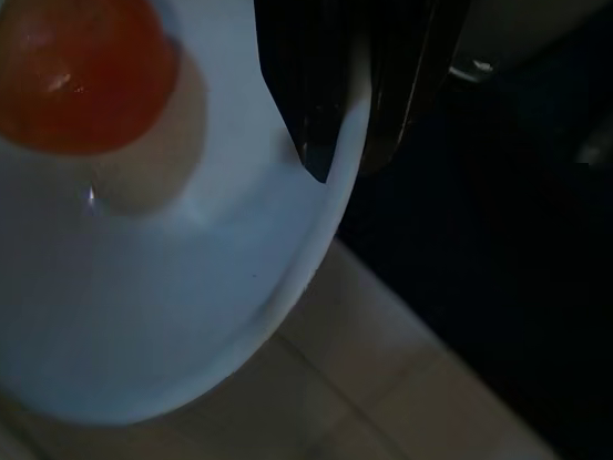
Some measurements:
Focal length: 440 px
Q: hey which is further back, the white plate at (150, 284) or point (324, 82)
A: the white plate at (150, 284)
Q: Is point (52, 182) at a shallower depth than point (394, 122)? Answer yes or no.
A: no
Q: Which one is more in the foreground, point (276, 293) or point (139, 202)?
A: point (276, 293)
